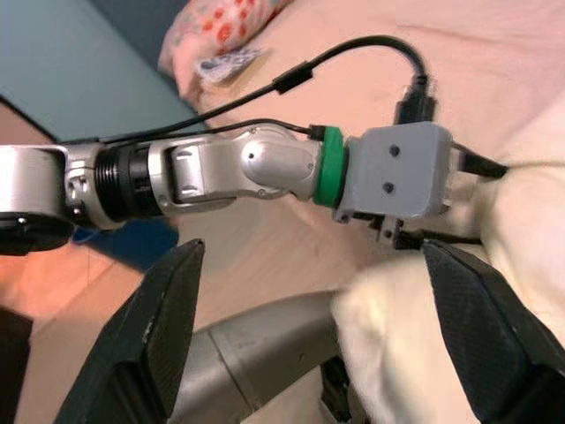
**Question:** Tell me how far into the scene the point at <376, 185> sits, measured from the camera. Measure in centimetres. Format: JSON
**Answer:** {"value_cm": 20.2}

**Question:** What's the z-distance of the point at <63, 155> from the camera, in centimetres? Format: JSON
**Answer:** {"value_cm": 24.1}

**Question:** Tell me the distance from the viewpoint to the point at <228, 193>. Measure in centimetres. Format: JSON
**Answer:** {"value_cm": 23.9}

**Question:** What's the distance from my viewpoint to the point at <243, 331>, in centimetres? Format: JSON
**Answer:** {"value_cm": 36.5}

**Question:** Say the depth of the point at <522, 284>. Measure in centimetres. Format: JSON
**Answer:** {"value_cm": 23.4}

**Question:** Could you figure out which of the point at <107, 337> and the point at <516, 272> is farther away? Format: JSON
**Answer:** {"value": "point at <516, 272>"}

